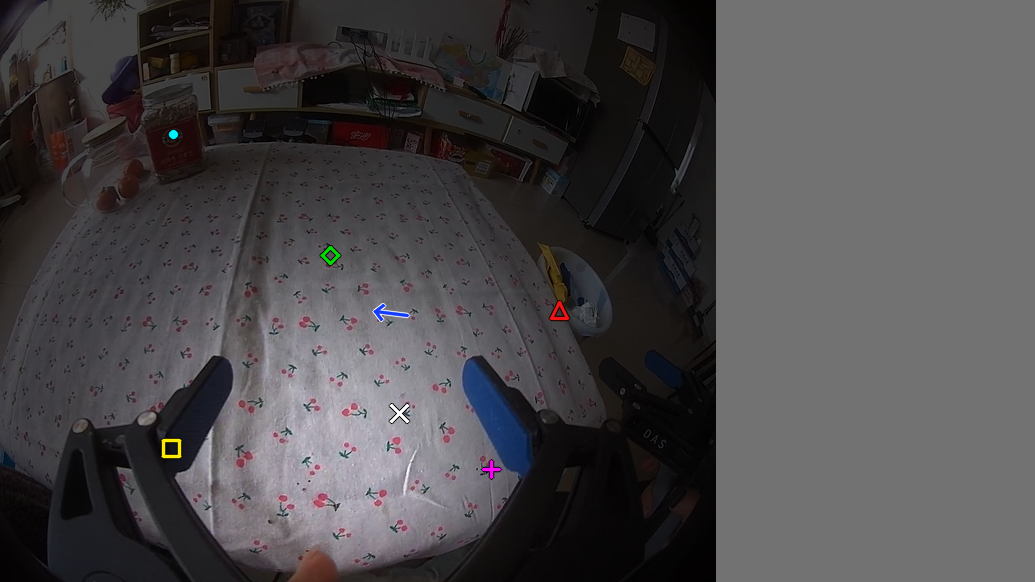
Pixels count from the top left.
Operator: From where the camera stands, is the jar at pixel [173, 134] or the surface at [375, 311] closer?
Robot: The surface at [375, 311].
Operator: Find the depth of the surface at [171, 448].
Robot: Approximately 55 millimeters.
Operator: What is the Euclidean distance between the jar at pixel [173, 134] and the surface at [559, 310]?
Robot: Approximately 608 millimeters.
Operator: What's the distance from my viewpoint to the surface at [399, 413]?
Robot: Approximately 198 millimeters.
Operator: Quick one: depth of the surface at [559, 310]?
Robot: Approximately 297 millimeters.
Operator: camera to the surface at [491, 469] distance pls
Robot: Approximately 164 millimeters.
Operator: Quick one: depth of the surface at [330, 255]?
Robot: Approximately 300 millimeters.
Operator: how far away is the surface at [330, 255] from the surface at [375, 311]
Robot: Approximately 83 millimeters.
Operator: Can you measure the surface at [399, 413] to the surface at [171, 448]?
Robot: Approximately 179 millimeters.
